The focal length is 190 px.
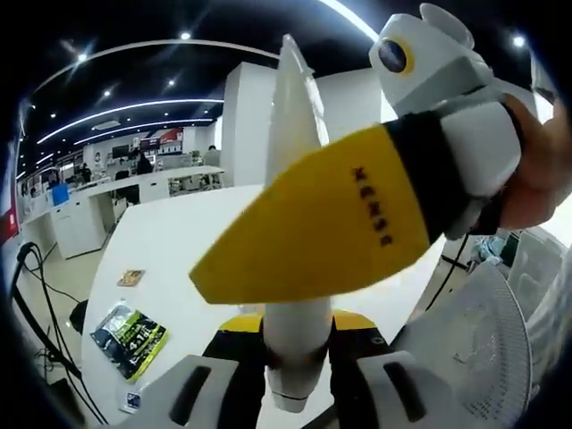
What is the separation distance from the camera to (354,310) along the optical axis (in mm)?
291

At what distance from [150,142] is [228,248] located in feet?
17.672

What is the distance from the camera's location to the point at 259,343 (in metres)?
0.075

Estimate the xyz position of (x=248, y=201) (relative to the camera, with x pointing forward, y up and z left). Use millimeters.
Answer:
(879, 116, 223)

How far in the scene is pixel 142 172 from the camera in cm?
249.3

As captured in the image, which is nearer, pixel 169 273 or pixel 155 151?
pixel 169 273

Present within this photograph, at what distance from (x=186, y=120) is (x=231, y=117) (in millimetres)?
3791

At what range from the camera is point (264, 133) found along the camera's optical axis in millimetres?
2743

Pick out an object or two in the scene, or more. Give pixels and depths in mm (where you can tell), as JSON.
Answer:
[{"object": "white mesh chair", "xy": [483, 331]}, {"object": "table", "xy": [179, 241], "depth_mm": 474}, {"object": "white tube", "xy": [293, 121]}]

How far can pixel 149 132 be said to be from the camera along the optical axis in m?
4.196

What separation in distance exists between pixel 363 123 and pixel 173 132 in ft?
18.410

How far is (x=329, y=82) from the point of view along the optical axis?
98.49 inches

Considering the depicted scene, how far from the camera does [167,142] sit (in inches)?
178.20

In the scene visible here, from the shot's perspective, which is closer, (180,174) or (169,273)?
(169,273)

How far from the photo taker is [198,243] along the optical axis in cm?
47.3

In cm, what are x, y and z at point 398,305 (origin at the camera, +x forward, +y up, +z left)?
(29.4, -14.9, -19.4)

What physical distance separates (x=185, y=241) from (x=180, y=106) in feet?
19.076

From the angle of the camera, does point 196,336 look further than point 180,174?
No
